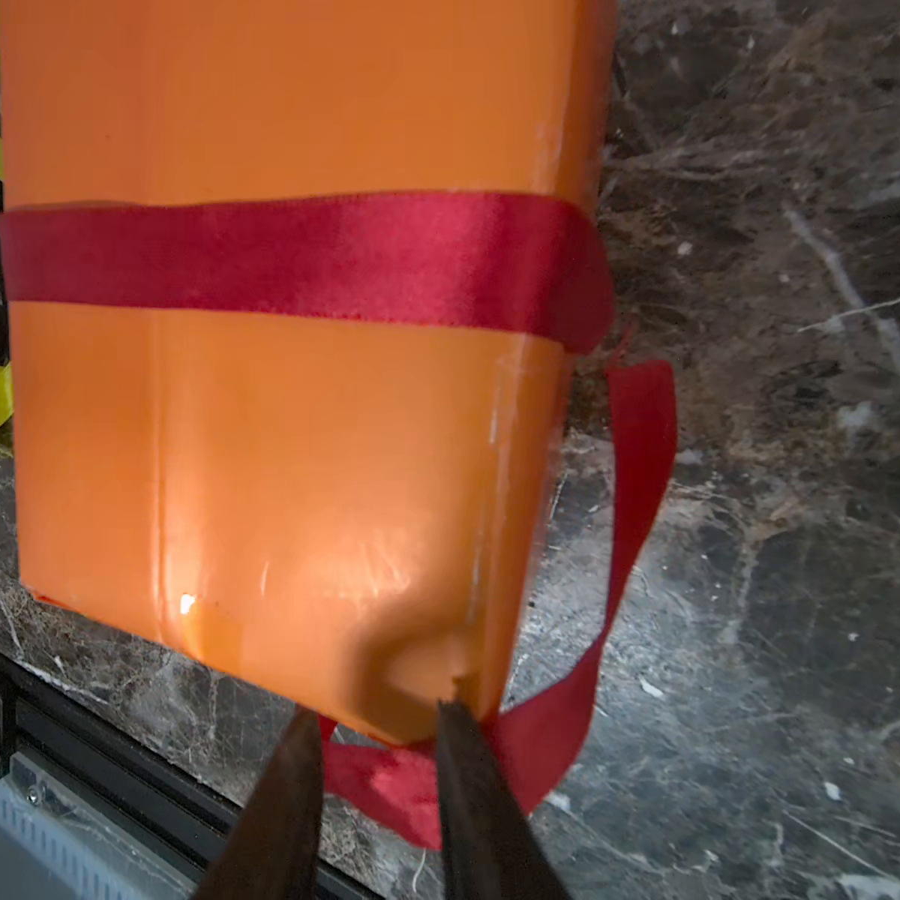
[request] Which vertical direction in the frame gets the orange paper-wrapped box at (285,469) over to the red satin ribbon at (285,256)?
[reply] up
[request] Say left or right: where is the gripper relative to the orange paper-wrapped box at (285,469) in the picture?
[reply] right
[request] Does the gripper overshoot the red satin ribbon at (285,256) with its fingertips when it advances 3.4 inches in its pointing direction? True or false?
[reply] true
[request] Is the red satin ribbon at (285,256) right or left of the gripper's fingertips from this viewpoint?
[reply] left
